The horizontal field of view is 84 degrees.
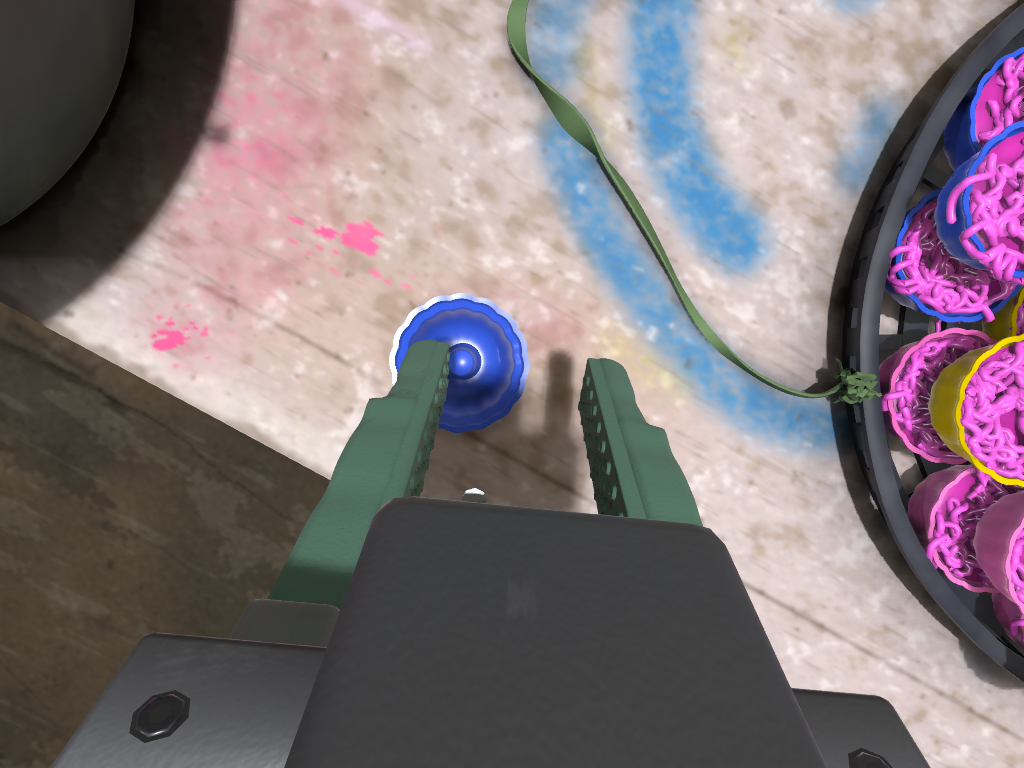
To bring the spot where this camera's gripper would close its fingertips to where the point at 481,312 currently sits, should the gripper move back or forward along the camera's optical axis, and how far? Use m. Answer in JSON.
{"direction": "forward", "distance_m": 0.077}

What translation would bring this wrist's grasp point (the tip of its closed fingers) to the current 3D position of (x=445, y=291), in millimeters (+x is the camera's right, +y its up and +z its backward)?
(-32, 41, -99)

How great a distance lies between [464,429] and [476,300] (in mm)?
55

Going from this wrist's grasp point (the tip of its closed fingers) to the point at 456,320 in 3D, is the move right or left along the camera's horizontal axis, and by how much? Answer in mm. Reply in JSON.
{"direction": "left", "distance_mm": 27}

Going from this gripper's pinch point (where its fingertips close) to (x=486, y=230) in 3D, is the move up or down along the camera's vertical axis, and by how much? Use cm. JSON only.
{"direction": "up", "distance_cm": 6.9}

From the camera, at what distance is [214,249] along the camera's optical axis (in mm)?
263

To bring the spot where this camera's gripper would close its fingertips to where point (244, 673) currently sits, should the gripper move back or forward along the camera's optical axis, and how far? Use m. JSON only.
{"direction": "back", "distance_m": 0.112}

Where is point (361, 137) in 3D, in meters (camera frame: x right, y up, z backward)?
(-0.069, 0.113, -0.261)

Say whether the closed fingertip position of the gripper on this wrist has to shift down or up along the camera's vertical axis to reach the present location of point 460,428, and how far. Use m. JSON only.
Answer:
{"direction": "down", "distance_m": 0.022}

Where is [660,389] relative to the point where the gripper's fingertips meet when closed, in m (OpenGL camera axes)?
(0.070, -0.005, -0.105)

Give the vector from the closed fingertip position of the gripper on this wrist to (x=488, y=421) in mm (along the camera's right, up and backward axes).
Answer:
(-11, -19, -76)

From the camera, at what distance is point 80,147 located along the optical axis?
0.242 m

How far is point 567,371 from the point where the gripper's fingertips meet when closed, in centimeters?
10.7

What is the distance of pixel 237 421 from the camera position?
26.9cm

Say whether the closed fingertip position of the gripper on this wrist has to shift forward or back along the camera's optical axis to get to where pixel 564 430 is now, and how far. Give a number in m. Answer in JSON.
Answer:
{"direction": "forward", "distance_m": 0.105}

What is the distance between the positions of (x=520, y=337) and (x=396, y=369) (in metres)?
0.054

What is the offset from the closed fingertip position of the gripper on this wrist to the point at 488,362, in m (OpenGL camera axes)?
(-0.012, 0.008, -0.101)

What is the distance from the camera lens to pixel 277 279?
265mm

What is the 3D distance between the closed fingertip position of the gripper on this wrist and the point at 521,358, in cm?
7.7

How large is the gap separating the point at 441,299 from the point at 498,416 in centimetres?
5.5
